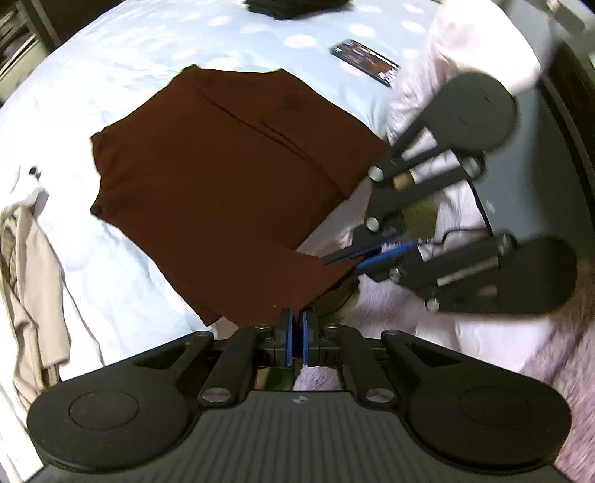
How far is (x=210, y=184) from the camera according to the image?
0.351m

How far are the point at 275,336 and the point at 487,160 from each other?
11.3cm

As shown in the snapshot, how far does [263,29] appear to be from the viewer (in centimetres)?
51.7

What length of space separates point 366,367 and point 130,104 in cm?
61.4

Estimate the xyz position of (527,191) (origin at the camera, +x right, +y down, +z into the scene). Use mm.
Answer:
(93, -23, 83)

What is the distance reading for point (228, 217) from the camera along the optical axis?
0.334 meters

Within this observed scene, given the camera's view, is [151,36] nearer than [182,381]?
No

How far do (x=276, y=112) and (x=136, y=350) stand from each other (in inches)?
15.39

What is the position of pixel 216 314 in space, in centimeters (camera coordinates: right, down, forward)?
(-9.3, 7.3, 29.7)

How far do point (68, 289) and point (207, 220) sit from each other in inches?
10.17

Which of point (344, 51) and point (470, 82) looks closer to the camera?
point (470, 82)

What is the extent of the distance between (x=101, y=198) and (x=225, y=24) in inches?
22.54

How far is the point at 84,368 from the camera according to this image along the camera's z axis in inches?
10.59

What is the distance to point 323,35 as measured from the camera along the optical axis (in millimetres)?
500

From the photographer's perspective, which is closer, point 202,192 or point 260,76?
point 202,192

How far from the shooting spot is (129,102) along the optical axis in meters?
0.443

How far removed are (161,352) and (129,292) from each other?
0.296 meters

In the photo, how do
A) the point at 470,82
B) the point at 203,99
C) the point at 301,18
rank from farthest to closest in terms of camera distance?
the point at 301,18 → the point at 203,99 → the point at 470,82

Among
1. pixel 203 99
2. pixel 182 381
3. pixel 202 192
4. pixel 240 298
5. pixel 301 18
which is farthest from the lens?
pixel 301 18

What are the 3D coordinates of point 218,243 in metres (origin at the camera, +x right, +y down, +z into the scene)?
(-0.095, -0.007, 0.320)

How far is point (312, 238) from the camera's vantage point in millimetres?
348

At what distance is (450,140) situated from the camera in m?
0.098

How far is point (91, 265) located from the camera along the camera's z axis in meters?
0.324
